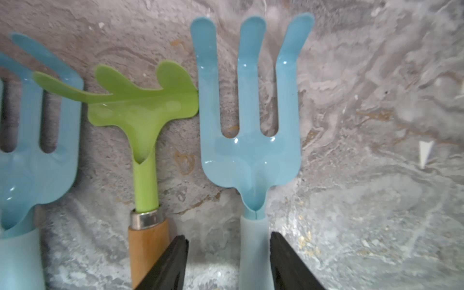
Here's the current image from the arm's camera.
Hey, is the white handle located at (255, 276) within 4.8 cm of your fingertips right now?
yes
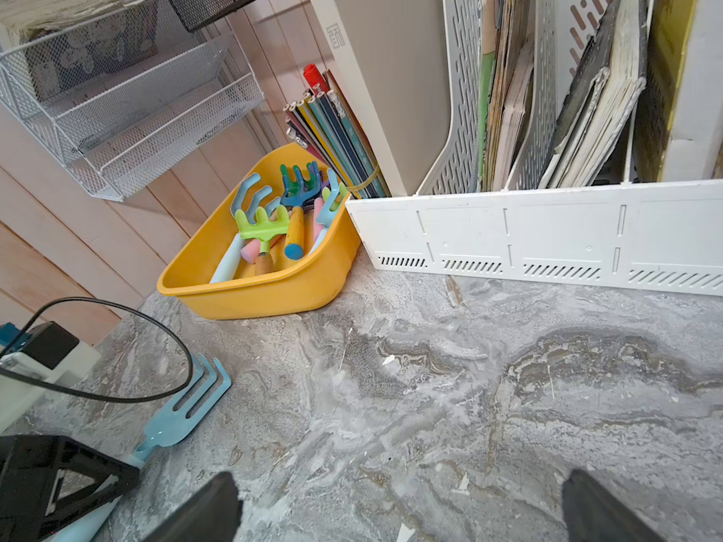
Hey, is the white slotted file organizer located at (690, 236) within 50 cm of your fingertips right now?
yes
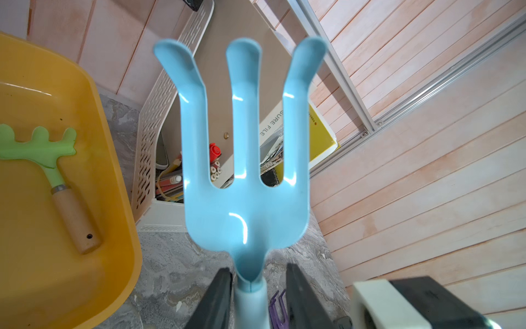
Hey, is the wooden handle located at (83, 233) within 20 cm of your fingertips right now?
no
